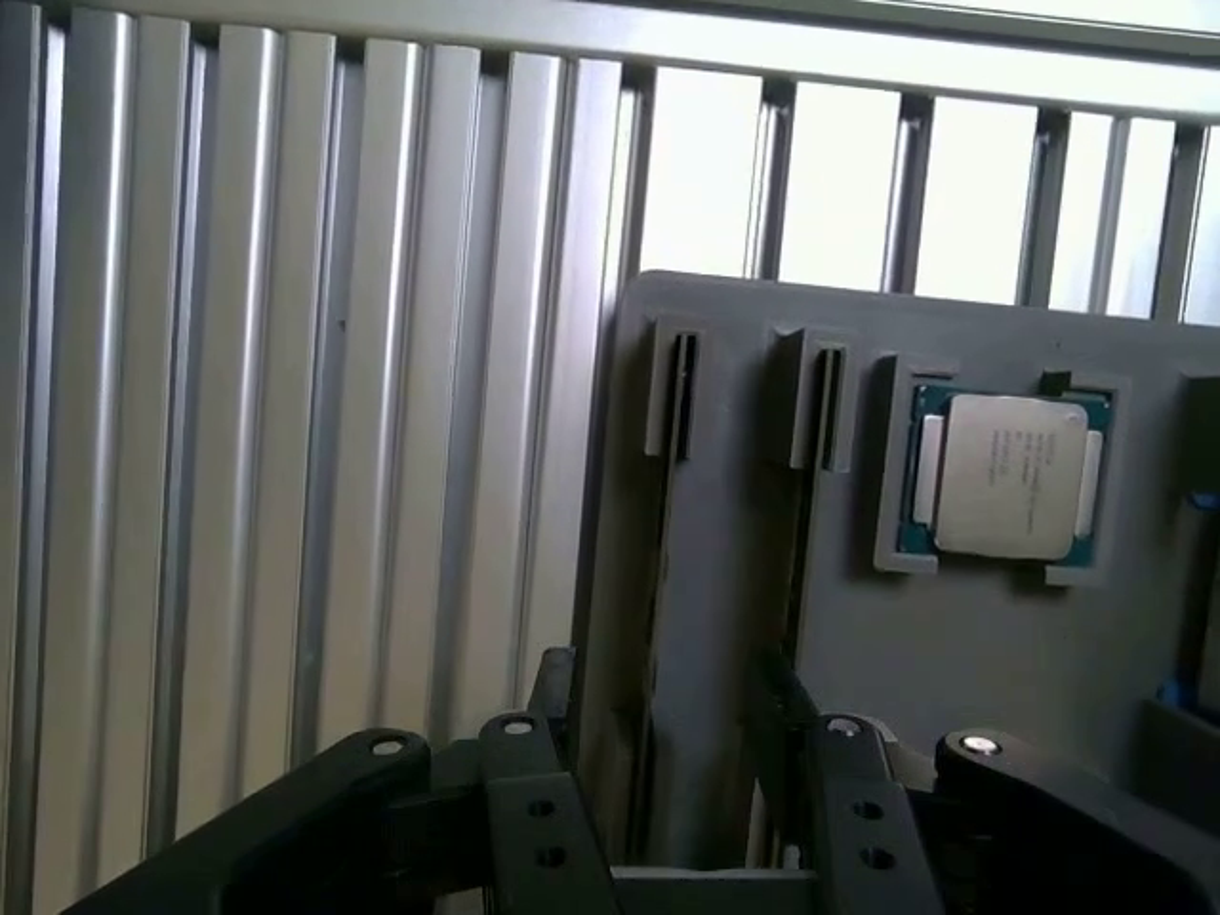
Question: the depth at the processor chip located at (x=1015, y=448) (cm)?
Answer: 19.6 centimetres

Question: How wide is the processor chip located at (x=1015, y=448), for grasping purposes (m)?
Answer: 0.038 metres

